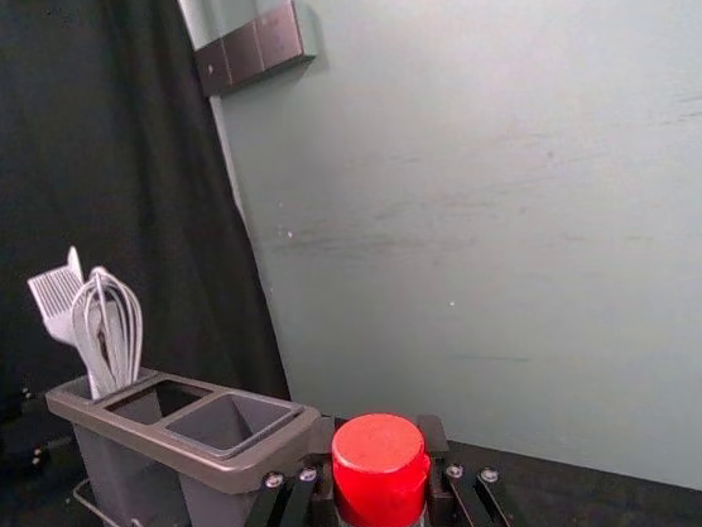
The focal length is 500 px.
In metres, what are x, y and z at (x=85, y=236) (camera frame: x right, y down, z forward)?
(-0.441, -0.044, 0.812)

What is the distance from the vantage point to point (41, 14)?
29.29 inches

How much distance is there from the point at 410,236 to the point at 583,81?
0.331 meters

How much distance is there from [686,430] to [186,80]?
37.15 inches

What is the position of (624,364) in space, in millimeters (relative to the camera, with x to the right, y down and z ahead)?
(364, 134, 667)

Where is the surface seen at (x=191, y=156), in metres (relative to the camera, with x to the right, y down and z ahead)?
(-0.300, -0.202, 0.922)

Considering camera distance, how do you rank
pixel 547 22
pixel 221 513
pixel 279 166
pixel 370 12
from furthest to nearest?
pixel 279 166, pixel 370 12, pixel 547 22, pixel 221 513

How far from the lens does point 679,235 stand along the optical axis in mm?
586

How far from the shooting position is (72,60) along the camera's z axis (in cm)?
77.6

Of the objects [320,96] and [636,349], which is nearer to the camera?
[636,349]

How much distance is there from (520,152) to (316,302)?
0.487 meters

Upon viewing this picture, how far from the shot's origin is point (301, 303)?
1007 millimetres

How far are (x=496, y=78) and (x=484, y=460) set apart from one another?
1.549ft

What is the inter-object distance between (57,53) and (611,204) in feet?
2.760

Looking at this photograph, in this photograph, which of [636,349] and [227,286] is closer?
[636,349]

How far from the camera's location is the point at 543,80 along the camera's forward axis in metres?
0.618

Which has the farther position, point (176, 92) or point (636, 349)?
point (176, 92)

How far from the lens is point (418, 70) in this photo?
0.708m

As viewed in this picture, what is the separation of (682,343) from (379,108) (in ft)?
1.703

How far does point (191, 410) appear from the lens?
0.908ft

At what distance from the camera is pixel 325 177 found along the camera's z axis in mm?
869

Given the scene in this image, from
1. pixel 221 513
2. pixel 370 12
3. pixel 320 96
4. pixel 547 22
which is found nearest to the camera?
pixel 221 513

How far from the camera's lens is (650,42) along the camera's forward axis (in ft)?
1.779
